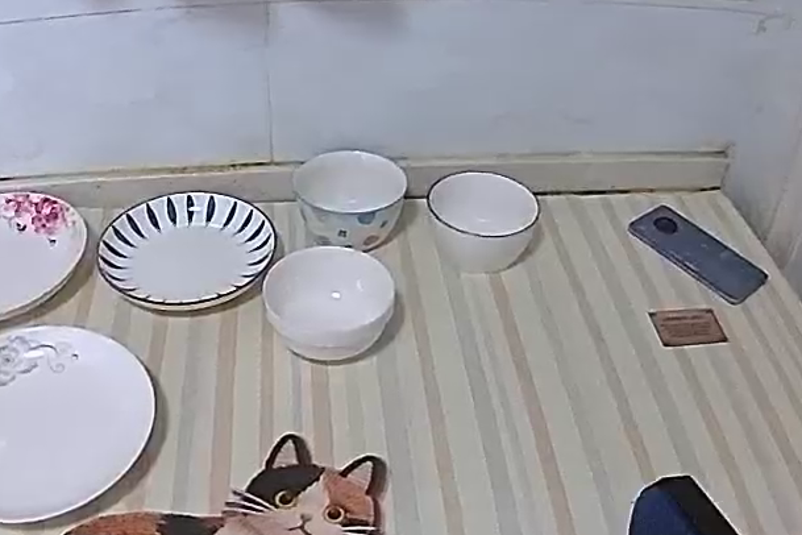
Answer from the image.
Operator: Give the pixel coordinates of a kitchen counter.
Robot: (561,407)
Operator: Give the pixel coordinates of a plain white bowl.
Robot: (329,303)
Operator: Give the depth of the phone relative to the camera. Use mm. A rough figure will do. Spell it out.
Robot: seven hundred eighty-two millimetres
Operator: What's the range from the camera to the small brown square in mm? A rough figure will do. Spell it out.
Robot: seven hundred six millimetres
